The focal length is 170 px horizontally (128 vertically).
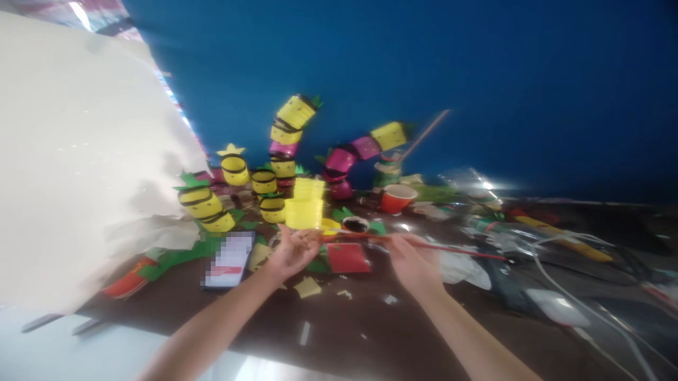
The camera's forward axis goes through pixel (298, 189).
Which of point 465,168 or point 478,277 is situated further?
point 465,168

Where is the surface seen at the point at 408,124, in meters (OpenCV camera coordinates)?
(0.263, -0.208, 0.404)

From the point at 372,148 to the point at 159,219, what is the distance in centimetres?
54.2

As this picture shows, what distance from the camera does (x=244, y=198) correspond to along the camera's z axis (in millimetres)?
514

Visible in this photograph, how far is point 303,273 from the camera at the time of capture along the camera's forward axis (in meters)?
0.333

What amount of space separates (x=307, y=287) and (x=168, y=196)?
43.3 centimetres

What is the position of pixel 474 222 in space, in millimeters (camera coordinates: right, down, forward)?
(415, 100, 397)

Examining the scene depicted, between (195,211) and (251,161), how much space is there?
0.210 metres

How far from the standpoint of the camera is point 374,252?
0.362 m

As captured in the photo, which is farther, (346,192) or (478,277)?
(346,192)

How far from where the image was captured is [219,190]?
0.489m

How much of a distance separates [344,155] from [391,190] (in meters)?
0.180

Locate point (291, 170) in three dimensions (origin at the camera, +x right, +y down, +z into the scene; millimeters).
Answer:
(-19, -67, 442)

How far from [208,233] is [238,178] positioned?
18.5 cm

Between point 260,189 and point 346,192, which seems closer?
point 260,189

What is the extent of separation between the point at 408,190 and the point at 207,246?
53.1 cm

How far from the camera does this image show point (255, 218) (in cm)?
48.1

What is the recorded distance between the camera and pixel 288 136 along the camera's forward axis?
0.385 meters

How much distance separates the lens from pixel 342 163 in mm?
407

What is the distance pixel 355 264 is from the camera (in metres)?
0.340

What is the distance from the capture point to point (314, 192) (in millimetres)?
384
